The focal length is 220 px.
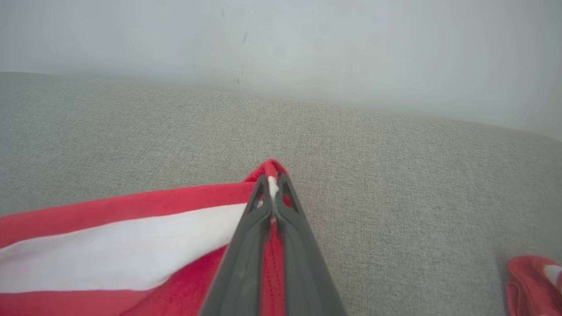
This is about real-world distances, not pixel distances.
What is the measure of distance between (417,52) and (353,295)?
1.209ft

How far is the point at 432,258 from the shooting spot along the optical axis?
160mm

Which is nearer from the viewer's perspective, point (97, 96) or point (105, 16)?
point (97, 96)

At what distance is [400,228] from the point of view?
0.569 ft

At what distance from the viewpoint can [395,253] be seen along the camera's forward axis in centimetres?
16.2

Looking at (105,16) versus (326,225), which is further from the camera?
(105,16)

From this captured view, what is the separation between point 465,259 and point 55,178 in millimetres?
371

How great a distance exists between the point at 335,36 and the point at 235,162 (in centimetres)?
27.1

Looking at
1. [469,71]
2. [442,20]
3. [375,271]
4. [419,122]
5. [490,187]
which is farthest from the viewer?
[469,71]

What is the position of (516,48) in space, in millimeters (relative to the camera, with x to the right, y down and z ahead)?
(348, -185, 293)

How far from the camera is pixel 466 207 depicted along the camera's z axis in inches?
7.24

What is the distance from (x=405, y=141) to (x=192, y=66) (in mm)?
411

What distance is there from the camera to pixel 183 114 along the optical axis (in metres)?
0.254

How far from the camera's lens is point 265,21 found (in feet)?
1.099

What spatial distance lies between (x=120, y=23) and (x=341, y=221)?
1.662ft

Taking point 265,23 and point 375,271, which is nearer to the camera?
point 375,271

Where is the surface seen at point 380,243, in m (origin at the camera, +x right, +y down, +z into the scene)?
(0.077, 0.054, 0.166)

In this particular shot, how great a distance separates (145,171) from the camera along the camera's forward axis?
8.06 inches

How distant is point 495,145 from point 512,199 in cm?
7.8

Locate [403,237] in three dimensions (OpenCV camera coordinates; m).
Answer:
(0.097, 0.050, 0.169)

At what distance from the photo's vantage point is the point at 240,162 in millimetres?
211

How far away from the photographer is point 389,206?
0.184m

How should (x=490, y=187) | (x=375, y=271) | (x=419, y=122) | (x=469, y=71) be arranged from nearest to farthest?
1. (x=375, y=271)
2. (x=490, y=187)
3. (x=419, y=122)
4. (x=469, y=71)
